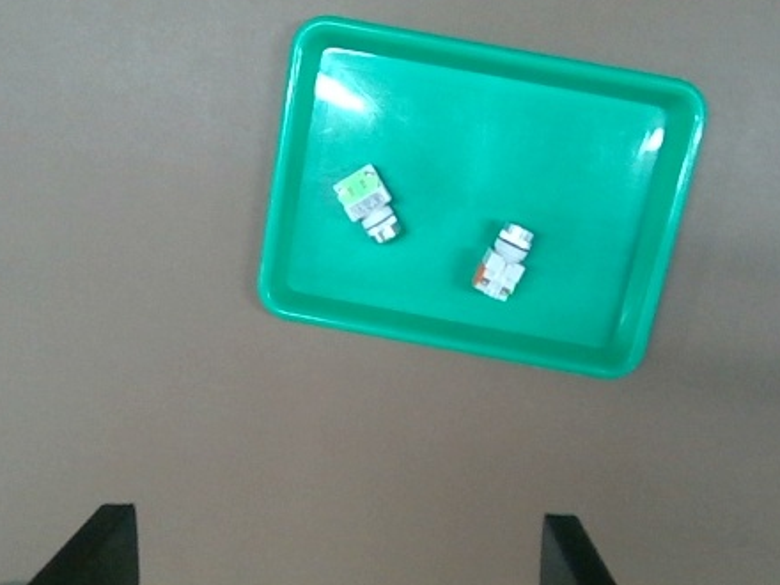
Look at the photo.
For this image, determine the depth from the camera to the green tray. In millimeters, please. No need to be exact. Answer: 580
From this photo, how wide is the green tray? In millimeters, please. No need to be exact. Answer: 334
